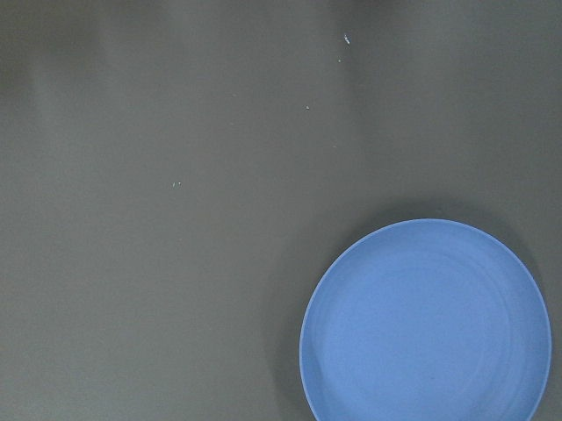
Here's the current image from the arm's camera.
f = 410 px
Query: If you stretched a string from point (54, 241) straight to point (255, 141), how long would it be?
[A] 125 mm
[B] 195 mm
Result: B
Query: Estimate the distance between the camera and point (54, 241).
[A] 103 mm
[B] 353 mm
[C] 190 mm
Result: B
Query: I want to know how far point (517, 116) is from the camera.
[A] 557 mm
[B] 390 mm
[C] 273 mm
[D] 795 mm
Result: B
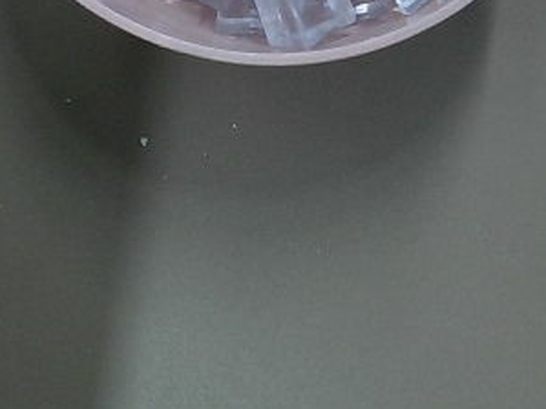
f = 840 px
Query: If you stretched a string from point (148, 282) straight to point (4, 198), how long would it be?
[A] 24 mm
[B] 40 mm
[C] 69 mm
[D] 118 mm
Result: C
Query: Estimate the distance between the camera and point (221, 190).
[A] 160 mm
[B] 349 mm
[C] 73 mm
[D] 34 mm
Result: B
Query: I want to know how far point (4, 198) is from the camera.
[A] 164 mm
[B] 347 mm
Result: B
